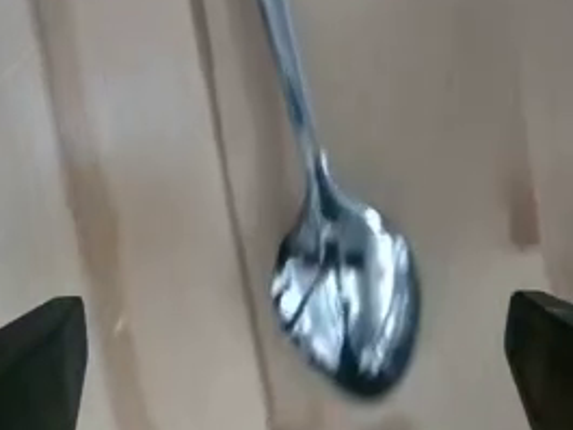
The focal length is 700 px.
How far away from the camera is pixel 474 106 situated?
20.2 centimetres

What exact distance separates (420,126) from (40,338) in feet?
0.458

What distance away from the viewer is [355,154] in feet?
0.656

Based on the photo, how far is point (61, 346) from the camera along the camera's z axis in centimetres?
9.0

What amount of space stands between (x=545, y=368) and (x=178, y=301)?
4.81 inches

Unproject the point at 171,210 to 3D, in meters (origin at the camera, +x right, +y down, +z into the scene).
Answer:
(-0.033, -0.001, 0.197)

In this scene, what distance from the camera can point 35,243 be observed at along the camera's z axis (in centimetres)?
19.5

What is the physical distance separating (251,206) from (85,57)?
6.2 cm

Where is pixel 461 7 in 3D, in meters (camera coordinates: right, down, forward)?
(0.048, -0.058, 0.198)

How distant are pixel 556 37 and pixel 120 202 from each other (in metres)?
0.131

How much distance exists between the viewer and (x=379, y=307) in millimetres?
199

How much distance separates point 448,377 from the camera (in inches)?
8.31

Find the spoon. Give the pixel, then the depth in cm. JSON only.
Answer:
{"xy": [321, 240], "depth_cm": 19.6}

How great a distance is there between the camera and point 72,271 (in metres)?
0.197

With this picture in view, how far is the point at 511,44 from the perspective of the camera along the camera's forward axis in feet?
0.657
